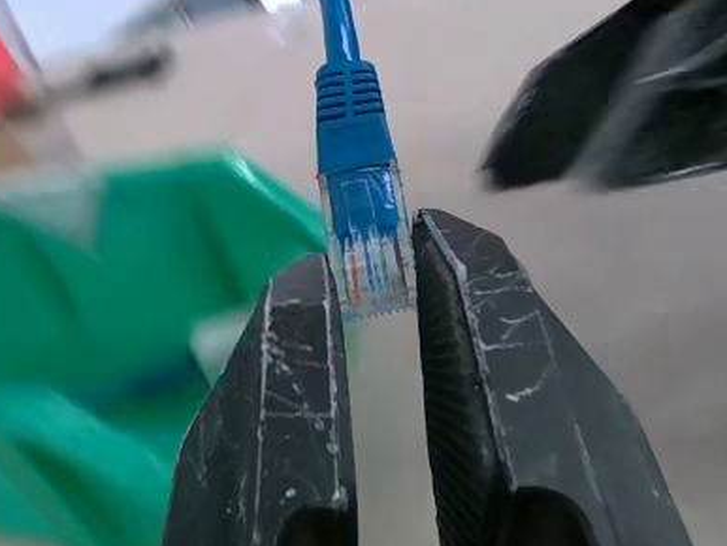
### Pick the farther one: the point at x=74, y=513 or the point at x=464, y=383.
When the point at x=74, y=513 and the point at x=464, y=383 are compared by camera distance, the farther is the point at x=74, y=513.

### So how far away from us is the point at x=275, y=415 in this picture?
The point at x=275, y=415 appears at a camera distance of 6.4 centimeters.

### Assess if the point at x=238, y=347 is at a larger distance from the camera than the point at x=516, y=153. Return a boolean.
false

